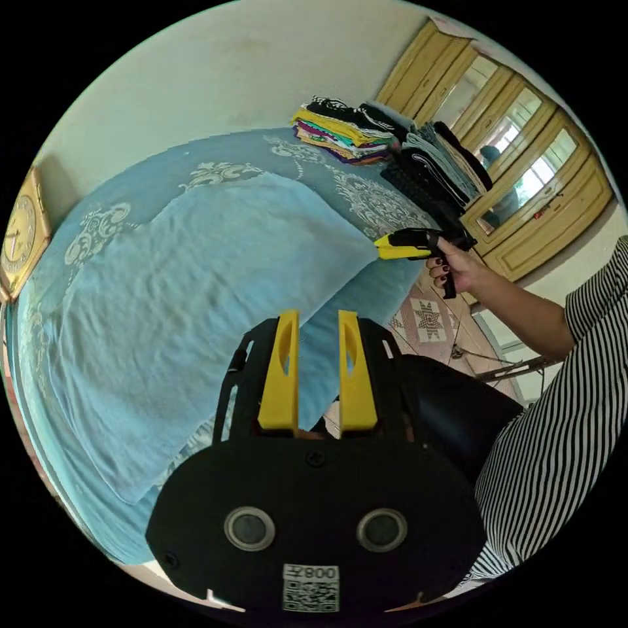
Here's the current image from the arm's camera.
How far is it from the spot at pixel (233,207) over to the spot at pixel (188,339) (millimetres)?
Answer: ~314 millimetres.
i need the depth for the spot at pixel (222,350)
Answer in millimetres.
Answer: ~216 millimetres.
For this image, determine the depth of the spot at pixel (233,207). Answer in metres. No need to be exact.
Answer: ~0.35 metres.
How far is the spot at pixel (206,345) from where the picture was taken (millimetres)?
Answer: ~214 millimetres.
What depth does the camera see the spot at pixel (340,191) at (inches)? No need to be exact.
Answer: ~20 inches.
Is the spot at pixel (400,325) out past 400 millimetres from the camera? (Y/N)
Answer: Y.
